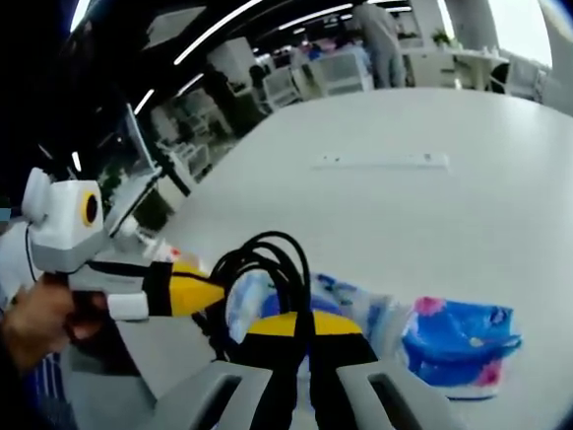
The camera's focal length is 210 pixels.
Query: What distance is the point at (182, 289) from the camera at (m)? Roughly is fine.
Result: 0.13 m
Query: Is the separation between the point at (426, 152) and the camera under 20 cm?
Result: no
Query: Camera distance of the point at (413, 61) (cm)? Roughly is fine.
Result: 175 cm
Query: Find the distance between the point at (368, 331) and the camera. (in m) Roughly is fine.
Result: 0.18 m
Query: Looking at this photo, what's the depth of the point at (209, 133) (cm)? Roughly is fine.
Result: 403 cm
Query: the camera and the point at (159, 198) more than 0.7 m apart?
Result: yes
